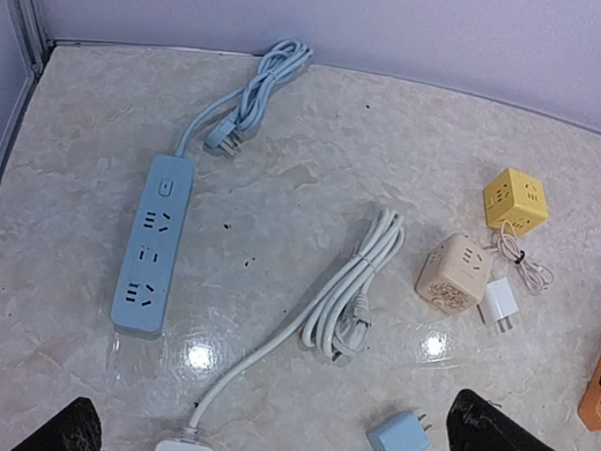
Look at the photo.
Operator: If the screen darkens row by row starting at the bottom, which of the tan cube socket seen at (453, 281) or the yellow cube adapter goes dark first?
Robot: The tan cube socket.
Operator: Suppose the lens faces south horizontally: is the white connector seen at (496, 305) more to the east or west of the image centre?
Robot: West.
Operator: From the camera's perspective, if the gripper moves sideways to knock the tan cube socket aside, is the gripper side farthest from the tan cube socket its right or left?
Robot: Left.
